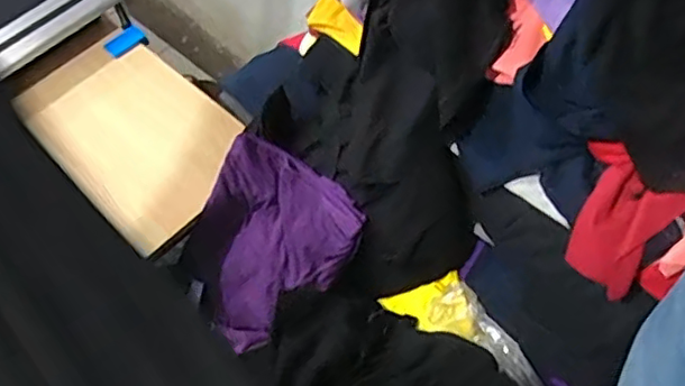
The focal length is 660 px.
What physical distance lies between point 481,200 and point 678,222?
0.253 m

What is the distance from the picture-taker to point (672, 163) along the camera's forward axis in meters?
0.680

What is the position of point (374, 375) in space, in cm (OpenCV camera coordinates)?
(4.4, 24.9, 89.2)

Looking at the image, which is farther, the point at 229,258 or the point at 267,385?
the point at 229,258

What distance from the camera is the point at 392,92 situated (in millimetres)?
830

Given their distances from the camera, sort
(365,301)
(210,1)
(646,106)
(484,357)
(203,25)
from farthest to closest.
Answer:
(203,25) → (210,1) → (365,301) → (484,357) → (646,106)

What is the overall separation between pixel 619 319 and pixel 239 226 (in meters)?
0.545

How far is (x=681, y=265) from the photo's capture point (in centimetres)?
69.6

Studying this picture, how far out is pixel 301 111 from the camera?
3.346 feet

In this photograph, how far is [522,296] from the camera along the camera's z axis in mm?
863

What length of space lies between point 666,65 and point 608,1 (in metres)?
0.090

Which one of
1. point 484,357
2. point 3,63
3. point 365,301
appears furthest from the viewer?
point 3,63

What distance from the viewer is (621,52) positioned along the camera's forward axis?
670mm

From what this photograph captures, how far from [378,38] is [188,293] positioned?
49.1 cm

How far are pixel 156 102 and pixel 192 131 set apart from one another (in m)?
0.090

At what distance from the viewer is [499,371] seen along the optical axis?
0.831 metres

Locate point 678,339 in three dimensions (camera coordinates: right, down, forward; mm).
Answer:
(324, 141, 631)

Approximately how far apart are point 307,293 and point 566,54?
49.1 centimetres

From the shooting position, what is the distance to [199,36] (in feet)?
7.745

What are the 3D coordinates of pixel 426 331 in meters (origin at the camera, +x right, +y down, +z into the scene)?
(0.119, 0.198, 0.935)

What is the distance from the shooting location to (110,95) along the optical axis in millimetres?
1152

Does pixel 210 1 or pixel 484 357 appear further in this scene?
pixel 210 1
